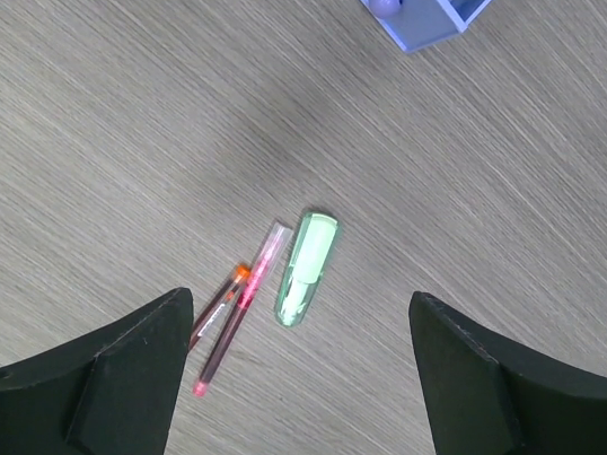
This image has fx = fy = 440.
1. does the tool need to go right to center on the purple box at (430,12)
Yep.
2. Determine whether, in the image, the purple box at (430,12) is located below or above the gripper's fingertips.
Above.
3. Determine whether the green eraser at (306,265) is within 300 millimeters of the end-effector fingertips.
Yep.
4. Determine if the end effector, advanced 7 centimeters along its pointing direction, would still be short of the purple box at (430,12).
Yep.
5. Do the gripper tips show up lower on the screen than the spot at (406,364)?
Nope.
